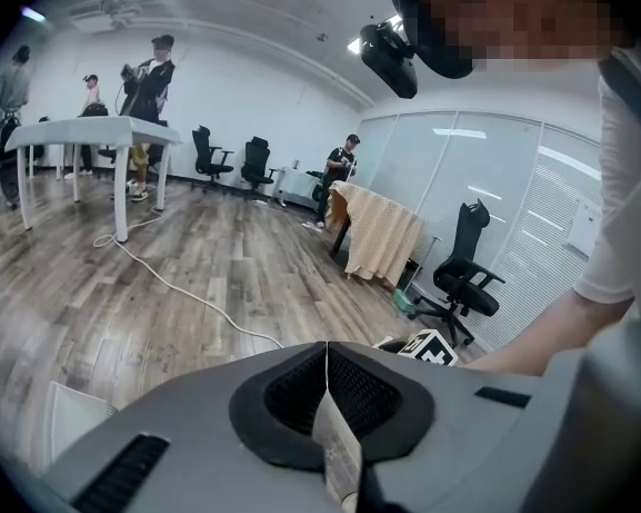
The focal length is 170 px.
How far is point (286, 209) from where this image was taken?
325.6cm

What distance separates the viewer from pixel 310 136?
327.1 cm

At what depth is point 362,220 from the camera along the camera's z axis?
4.269ft

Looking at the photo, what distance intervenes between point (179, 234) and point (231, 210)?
40.38 inches

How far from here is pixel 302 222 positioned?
2.826m

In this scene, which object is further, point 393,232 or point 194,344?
point 393,232

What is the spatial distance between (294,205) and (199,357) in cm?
383.5

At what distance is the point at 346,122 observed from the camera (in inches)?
132.45

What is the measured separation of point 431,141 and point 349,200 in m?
1.851

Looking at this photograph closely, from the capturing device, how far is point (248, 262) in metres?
1.152

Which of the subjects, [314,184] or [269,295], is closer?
[269,295]

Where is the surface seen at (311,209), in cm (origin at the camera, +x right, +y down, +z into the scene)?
(-22.7, -118.7, 416.6)

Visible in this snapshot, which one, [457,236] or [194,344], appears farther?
[457,236]

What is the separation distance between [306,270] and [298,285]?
240mm

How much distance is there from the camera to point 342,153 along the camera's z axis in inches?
98.79

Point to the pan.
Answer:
[74, 404]

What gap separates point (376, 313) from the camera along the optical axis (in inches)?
45.33

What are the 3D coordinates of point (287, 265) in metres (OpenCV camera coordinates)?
(-0.267, 0.071, 1.325)
